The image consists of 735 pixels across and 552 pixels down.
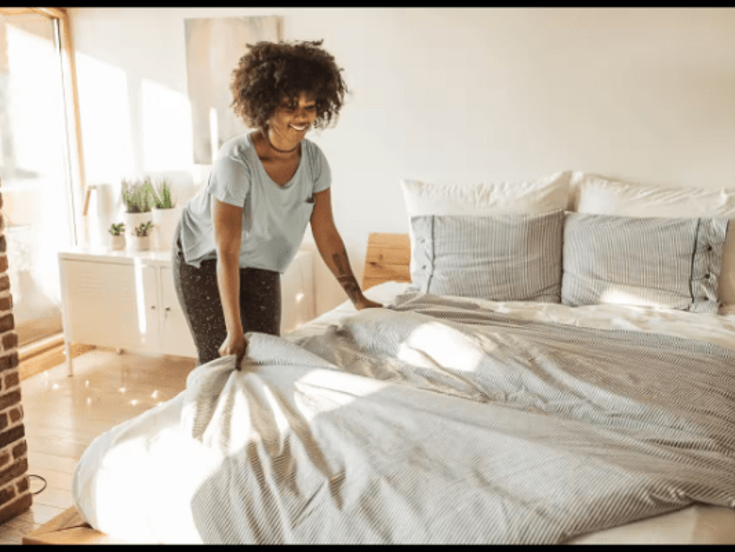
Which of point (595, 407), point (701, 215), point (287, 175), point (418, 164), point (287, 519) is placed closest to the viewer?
point (287, 519)

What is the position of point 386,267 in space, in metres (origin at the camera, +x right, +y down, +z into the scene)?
(0.09, -0.04, 4.10)

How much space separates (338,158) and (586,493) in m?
2.75

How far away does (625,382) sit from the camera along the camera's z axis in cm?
233

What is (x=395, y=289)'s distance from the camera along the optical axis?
12.4 ft

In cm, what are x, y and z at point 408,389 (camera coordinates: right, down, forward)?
(11, 30, 227)

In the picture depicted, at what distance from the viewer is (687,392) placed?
2300 mm

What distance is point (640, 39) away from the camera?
3.55m

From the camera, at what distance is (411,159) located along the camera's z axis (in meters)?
4.05

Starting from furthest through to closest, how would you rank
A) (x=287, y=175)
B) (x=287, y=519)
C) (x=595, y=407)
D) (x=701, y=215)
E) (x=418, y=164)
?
(x=418, y=164) > (x=701, y=215) > (x=287, y=175) > (x=595, y=407) > (x=287, y=519)

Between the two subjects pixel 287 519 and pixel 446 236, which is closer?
pixel 287 519

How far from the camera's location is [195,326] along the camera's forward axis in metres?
2.87

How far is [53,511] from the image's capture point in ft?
9.96

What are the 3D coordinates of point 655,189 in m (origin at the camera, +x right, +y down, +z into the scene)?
(1.20, -0.36, 3.52)

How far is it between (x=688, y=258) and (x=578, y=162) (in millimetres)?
726

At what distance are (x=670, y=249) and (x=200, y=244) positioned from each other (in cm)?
178

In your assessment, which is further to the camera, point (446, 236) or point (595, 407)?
point (446, 236)

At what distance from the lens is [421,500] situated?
1.76 metres

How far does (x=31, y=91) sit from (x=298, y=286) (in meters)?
1.82

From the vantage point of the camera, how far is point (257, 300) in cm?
289

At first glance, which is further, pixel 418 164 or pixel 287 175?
pixel 418 164

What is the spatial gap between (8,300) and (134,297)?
1399mm

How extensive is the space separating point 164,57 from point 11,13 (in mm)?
796
